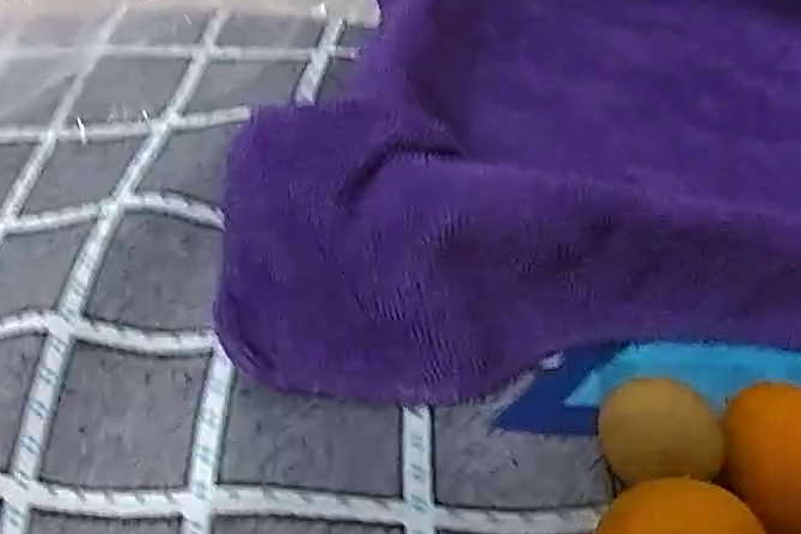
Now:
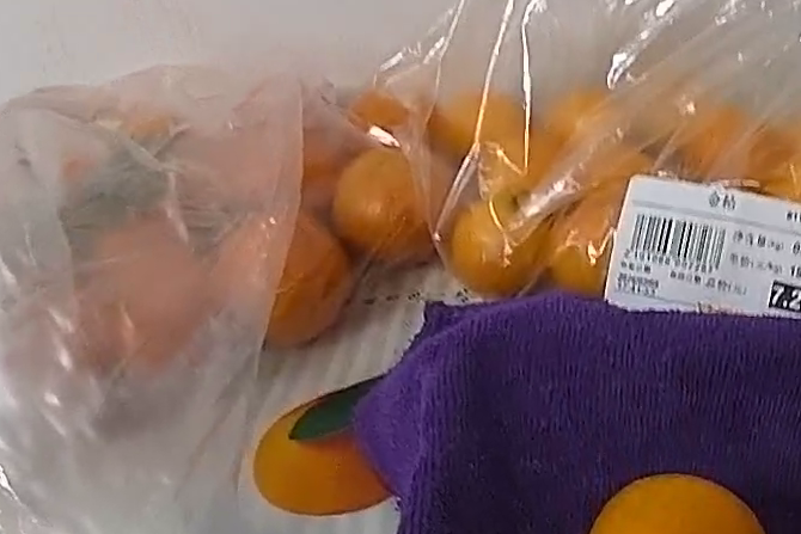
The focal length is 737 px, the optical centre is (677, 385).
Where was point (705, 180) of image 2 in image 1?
out of view
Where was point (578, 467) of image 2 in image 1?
out of view
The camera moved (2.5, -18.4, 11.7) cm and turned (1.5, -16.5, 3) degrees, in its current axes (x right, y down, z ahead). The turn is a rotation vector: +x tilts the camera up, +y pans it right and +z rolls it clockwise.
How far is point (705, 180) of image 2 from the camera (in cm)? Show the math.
In image 1: out of view, so can't triangulate
Depth ≈ 19.4 cm
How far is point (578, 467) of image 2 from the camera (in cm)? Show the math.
In image 1: out of view, so can't triangulate
Depth ≈ 14.9 cm
